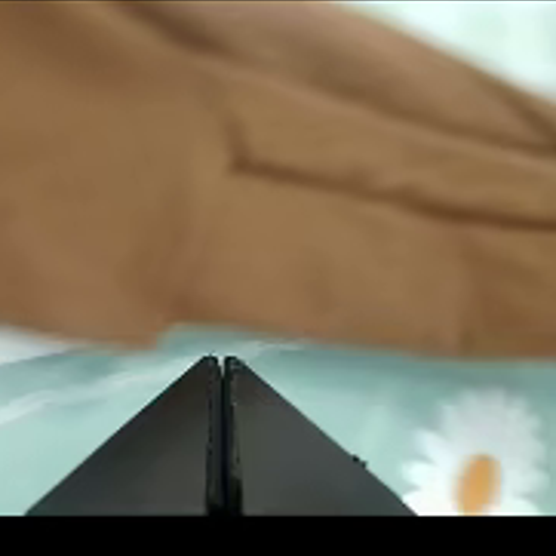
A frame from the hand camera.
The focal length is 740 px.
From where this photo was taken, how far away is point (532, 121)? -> 0.446 meters.
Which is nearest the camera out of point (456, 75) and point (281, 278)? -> Point (281, 278).
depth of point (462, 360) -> 0.423 meters.
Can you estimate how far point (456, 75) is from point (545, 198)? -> 0.096 meters.
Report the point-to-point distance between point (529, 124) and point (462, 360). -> 0.146 meters.
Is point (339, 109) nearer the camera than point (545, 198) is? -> Yes.
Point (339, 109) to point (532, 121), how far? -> 0.144 meters.
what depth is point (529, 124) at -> 0.445 meters.
